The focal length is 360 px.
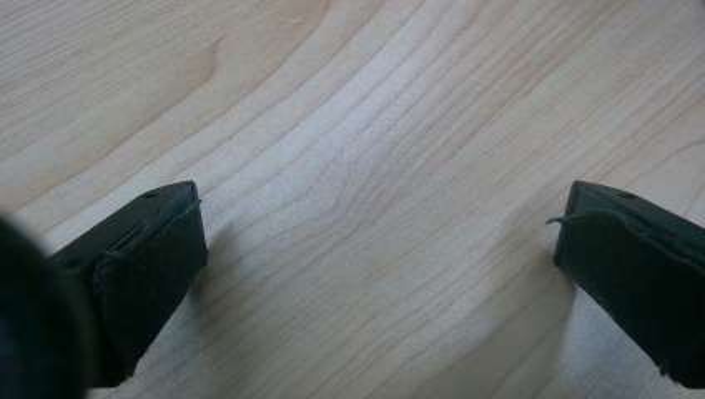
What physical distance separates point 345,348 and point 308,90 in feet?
0.260

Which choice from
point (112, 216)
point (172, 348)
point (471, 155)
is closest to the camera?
point (112, 216)

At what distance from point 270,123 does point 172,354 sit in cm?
6.9

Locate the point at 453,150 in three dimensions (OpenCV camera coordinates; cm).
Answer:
(3.0, -1.5, 10.9)

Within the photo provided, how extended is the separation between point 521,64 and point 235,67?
98 millimetres

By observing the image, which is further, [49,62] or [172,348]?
[49,62]

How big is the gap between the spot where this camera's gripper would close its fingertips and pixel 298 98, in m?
0.045

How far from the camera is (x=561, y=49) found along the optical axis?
12.5 centimetres

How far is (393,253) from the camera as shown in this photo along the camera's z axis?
0.318ft

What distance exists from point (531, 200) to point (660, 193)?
3.8 centimetres

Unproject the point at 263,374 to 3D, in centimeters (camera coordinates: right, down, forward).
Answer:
(-2.1, 4.1, 8.5)

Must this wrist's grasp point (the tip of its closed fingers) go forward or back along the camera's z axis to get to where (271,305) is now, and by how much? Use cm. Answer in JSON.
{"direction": "back", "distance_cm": 2.0}

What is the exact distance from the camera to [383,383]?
0.084 meters

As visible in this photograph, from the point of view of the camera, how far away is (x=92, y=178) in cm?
10.6

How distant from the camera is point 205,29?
12.9 centimetres

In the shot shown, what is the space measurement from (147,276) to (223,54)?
8.9cm

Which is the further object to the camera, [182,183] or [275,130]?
[275,130]

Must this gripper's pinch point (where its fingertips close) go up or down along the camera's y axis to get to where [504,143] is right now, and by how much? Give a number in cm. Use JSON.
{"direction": "up", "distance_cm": 1.9}

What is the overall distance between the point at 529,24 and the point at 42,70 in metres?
0.171

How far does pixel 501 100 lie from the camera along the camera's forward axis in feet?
0.382

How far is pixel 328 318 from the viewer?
9.0 centimetres

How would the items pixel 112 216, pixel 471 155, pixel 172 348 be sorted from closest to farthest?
1. pixel 112 216
2. pixel 172 348
3. pixel 471 155

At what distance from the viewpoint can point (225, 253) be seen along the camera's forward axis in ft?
0.318

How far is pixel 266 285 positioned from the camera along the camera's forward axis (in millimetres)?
94

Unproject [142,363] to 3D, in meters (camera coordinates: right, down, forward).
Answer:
(-0.051, 0.039, 0.086)

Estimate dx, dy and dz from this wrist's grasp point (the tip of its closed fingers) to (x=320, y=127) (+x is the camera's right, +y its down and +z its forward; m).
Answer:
(-0.020, -0.025, 0.001)
